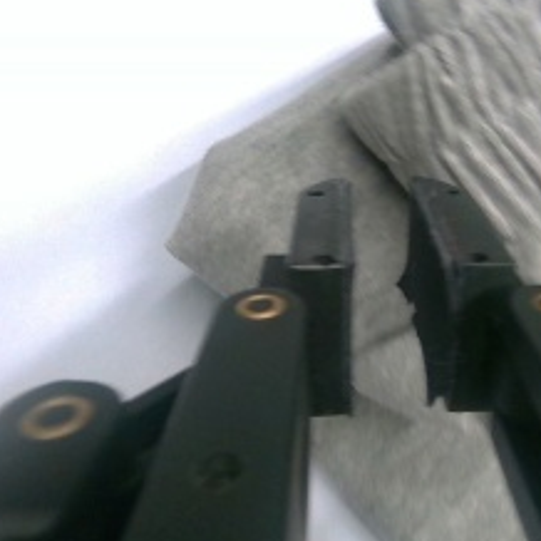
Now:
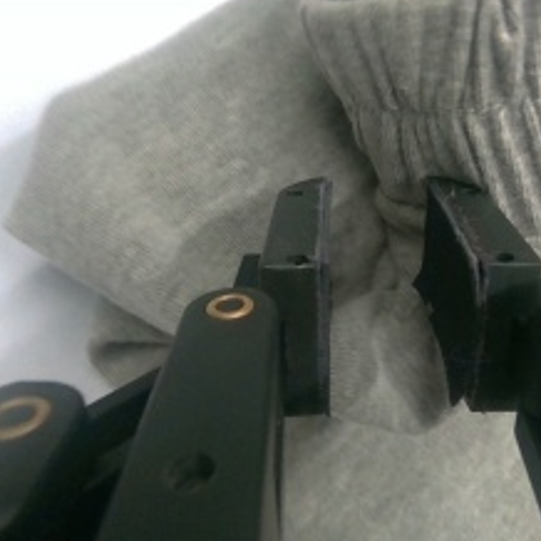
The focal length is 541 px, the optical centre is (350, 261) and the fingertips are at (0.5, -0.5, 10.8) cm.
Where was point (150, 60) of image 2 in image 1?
[280, 118]
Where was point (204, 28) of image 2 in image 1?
[322, 90]
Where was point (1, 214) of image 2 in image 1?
[164, 238]
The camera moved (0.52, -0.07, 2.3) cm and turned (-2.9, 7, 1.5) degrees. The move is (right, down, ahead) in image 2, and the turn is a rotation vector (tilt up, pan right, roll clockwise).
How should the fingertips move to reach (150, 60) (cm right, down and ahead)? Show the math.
Same point in image 1: (280, 118)
Lens distortion: small
Without the rotation = (280, 118) rotated by (2.9, -7, -1.5) degrees = (205, 87)
Shift in x = 205 - 150 = 55 px
Pixels from centre = 205 - 350 = -145 px
Depth = (focal length * move right - pixels from centre * move ahead) / shift = (541 * 0.52 - (-145) * 2.3) / 55 = (281.32 - (-333.5)) / 55 = 614.82 / 55 = 11.2 cm
Right of the camera = (x - centre x) * depth / focal length = (150 - 350) * 11.2 / 541 = -4.1 cm
Down from the camera = (y - centre y) * depth / focal length = (60 - 261) * 11.2 / 541 = -4.2 cm
From the fingertips = (right, down, depth) - fingertips = (-4.1, -4.2, 11.2) - (0.5, -0.5, 10.8) = (-4.6, -3.7, 0.4) cm
Would closing now pinch that exact spot? no
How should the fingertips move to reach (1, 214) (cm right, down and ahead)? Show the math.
Same point in image 1: (164, 238)
Lens distortion: small
Without the rotation = (164, 238) rotated by (2.9, -7, -1.5) degrees = (85, 215)
Shift in x = 85 - 1 = 84 px
Pixels from centre = 85 - 350 = -265 px
Depth = (focal length * move right - pixels from centre * move ahead) / shift = (541 * 0.52 - (-265) * 2.3) / 84 = (281.32 - (-609.5)) / 84 = 890.82 / 84 = 10.6 cm
Right of the camera = (x - centre x) * depth / focal length = (1 - 350) * 10.6 / 541 = -6.8 cm
Down from the camera = (y - centre y) * depth / focal length = (214 - 261) * 10.6 / 541 = -0.9 cm
From the fingertips = (right, down, depth) - fingertips = (-6.8, -0.9, 10.6) - (0.5, -0.5, 10.8) = (-7.3, -0.4, -0.2) cm
Would closing now pinch that exact spot? no
